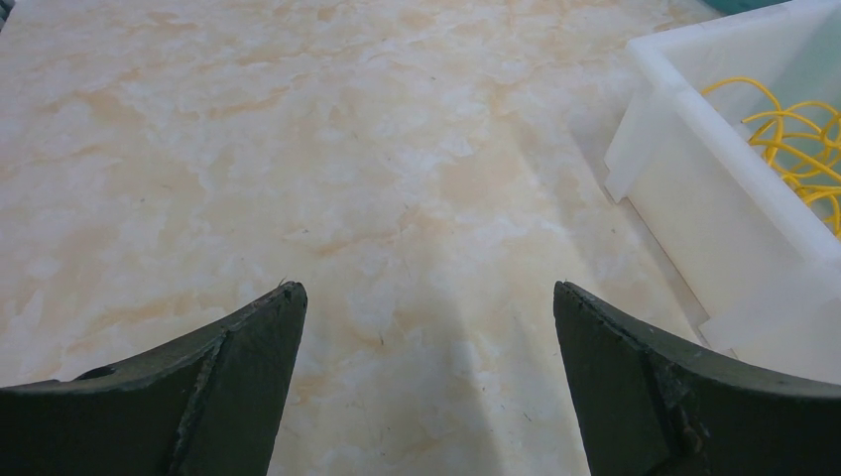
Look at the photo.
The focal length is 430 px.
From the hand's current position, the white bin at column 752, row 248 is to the right.
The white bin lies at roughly 6.5 inches from the camera.
